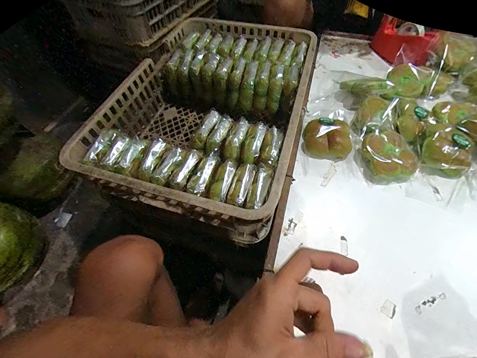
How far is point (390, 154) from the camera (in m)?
0.494
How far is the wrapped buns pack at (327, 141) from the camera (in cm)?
55.3
